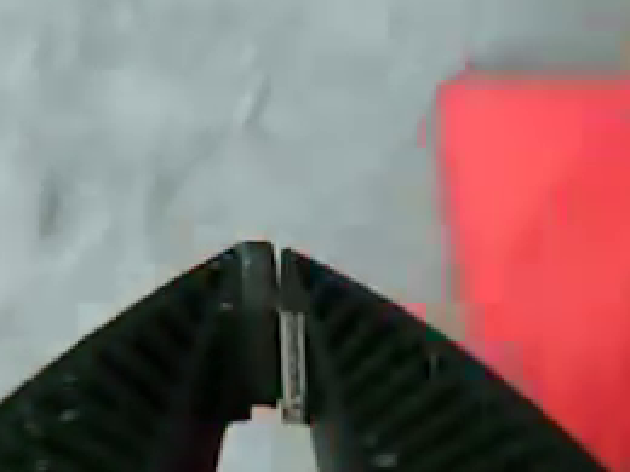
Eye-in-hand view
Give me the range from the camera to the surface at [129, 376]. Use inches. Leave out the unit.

4.2

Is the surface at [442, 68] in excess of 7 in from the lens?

Yes

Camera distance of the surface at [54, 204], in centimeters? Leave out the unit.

23.3

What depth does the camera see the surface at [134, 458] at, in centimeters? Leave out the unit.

9.7

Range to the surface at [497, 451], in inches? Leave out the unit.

3.8

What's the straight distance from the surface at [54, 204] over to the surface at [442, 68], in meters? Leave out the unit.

0.087

